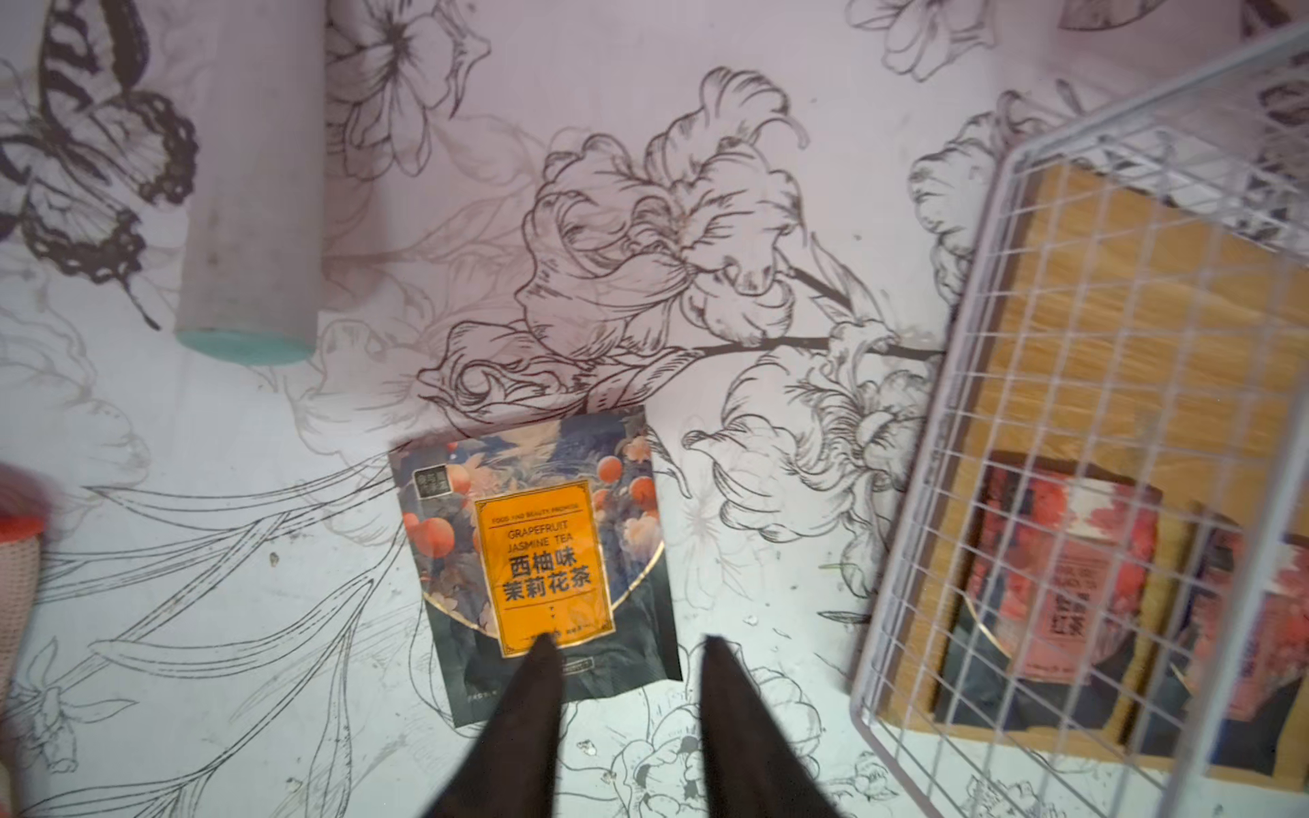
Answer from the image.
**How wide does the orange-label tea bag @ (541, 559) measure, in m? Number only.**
0.037

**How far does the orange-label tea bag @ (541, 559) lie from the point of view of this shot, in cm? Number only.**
14.5

